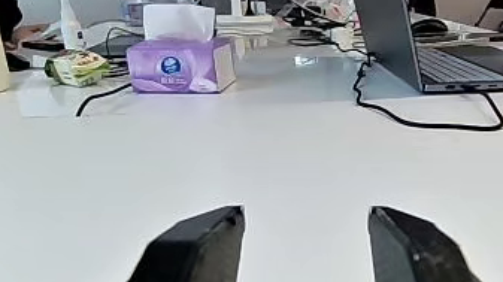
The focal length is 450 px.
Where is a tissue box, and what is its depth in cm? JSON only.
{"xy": [164, 66], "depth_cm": 60.0}
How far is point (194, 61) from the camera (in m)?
0.596
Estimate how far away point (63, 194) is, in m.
0.342
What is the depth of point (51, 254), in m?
0.270
